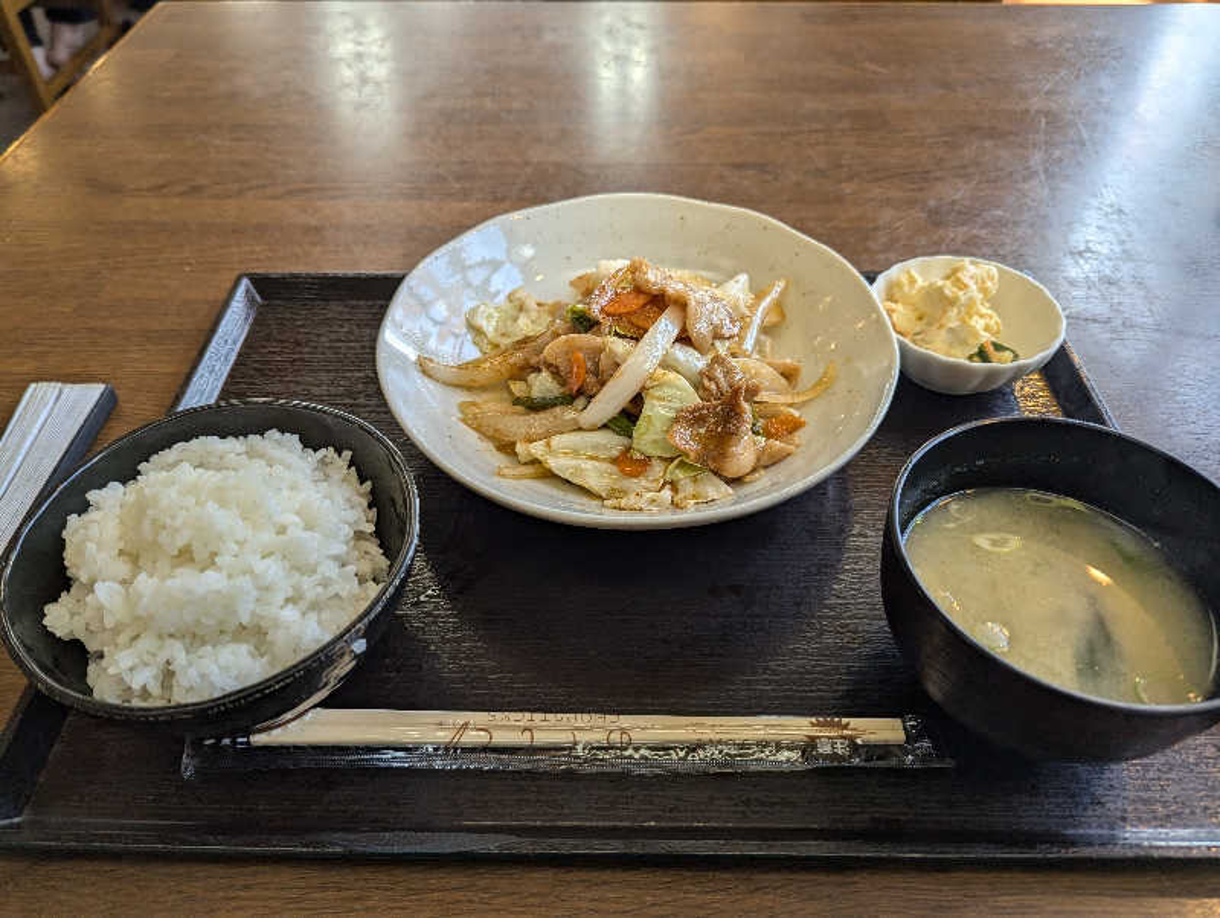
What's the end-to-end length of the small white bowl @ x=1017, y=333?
8.5 centimetres
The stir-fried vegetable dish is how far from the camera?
41.7 centimetres
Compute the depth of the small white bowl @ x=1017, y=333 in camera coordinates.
46.7 centimetres
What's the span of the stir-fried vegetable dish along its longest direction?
16.8 centimetres
